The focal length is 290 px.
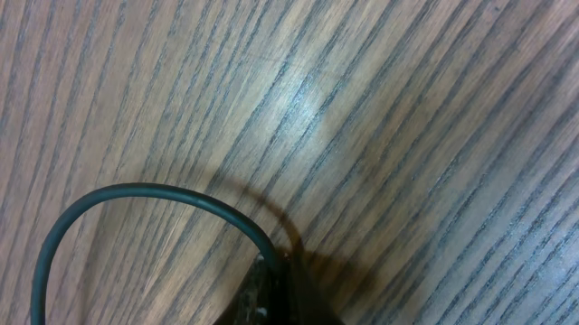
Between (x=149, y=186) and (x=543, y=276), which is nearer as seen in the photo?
(x=543, y=276)

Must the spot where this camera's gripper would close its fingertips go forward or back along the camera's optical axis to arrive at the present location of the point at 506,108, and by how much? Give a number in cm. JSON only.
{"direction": "back", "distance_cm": 1.7}

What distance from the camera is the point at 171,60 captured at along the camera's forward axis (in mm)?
100

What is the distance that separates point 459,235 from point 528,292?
0.079ft

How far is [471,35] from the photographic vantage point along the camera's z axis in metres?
0.078

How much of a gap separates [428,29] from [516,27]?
0.021 meters

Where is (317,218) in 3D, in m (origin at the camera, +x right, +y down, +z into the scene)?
(0.010, 0.018, 0.094)

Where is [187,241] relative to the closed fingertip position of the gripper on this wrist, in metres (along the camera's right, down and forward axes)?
(-0.036, -0.006, 0.012)

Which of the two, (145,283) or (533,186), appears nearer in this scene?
(533,186)

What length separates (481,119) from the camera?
0.080 m

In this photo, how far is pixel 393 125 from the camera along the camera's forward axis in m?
0.085

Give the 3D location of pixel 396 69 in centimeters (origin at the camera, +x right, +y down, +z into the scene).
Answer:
(3.1, -2.6, 8.4)

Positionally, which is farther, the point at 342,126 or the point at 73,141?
the point at 73,141

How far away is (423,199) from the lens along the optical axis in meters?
0.086

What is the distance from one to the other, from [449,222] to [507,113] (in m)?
0.034

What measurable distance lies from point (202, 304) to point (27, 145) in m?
0.098

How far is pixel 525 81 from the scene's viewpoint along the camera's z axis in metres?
0.076

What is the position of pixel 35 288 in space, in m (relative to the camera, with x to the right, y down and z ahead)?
(-0.103, 0.052, 0.119)

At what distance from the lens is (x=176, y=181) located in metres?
0.105

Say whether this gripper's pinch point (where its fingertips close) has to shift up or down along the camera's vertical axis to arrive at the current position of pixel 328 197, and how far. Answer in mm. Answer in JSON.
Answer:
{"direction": "up", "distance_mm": 24}

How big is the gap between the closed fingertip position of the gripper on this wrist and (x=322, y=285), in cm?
1.3

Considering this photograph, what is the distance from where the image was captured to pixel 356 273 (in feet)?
0.304

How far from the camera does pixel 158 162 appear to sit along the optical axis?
106mm

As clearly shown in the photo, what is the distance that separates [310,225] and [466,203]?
0.150 feet

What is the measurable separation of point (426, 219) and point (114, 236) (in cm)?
11.3
